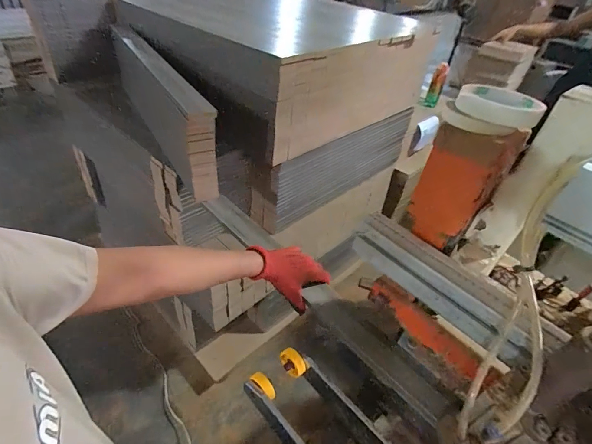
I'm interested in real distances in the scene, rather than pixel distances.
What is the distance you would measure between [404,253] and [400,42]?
0.937 metres

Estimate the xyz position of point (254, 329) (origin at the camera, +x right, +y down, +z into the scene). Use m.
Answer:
(-0.195, 0.495, 1.588)

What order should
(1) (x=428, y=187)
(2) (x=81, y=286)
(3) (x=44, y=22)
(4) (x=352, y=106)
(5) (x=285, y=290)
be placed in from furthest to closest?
(3) (x=44, y=22)
(4) (x=352, y=106)
(5) (x=285, y=290)
(1) (x=428, y=187)
(2) (x=81, y=286)

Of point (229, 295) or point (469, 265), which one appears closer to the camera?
point (469, 265)

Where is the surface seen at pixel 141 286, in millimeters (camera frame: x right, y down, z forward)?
(-208, 87, 453)

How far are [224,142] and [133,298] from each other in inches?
24.63

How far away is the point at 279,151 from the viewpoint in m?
1.005

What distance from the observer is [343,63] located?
0.961m

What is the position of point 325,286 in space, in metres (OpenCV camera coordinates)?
(0.053, 0.122, 0.661)

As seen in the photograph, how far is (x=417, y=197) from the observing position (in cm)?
51.3

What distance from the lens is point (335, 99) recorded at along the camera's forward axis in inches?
41.02

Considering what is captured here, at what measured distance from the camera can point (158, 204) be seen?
1.044 m

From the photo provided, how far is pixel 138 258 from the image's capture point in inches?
18.03

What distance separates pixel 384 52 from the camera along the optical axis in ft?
3.761

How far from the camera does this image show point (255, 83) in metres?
0.851

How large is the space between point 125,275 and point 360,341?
0.412m

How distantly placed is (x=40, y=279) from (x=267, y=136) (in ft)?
2.450

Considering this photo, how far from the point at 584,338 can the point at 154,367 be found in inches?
60.23

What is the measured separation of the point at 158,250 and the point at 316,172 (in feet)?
2.511

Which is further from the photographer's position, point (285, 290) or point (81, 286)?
point (285, 290)

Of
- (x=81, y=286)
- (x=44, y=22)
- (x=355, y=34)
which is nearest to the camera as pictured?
(x=81, y=286)

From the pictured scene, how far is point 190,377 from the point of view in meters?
1.473

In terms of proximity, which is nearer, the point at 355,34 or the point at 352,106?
the point at 352,106
